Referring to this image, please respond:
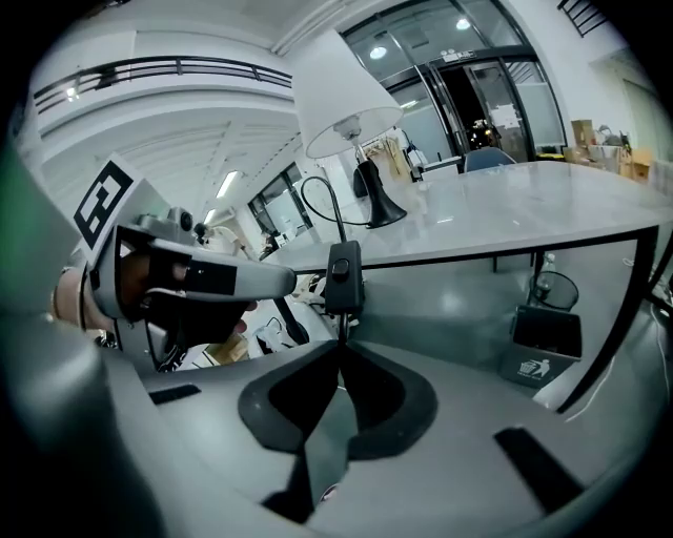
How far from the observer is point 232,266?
0.294ft

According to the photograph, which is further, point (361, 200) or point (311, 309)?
point (361, 200)

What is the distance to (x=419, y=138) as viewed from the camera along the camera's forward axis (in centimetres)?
232.1

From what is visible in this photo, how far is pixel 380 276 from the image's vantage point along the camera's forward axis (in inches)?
58.83

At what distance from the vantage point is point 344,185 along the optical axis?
121.27 inches

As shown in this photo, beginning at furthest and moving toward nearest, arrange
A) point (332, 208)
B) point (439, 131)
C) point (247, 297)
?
point (332, 208) → point (439, 131) → point (247, 297)

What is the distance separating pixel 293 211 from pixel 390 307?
4.242 meters

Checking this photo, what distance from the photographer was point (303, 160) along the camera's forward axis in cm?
348.4

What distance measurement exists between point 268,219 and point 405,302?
5079 millimetres

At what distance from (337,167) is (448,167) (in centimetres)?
208.8

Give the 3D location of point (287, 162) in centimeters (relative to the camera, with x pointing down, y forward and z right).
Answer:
(-270.4, 368.5, -141.0)

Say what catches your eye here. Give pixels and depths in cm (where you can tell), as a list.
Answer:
- black inline switch (344, 275): 11.8 cm
- bin (544, 336)

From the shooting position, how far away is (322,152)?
1.073 ft

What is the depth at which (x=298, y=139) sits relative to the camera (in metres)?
3.164

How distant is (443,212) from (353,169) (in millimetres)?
3361

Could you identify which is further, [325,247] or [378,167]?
[378,167]

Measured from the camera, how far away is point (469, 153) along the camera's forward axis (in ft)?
2.934

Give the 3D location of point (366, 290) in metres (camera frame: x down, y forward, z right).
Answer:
(0.232, 1.394, 0.227)
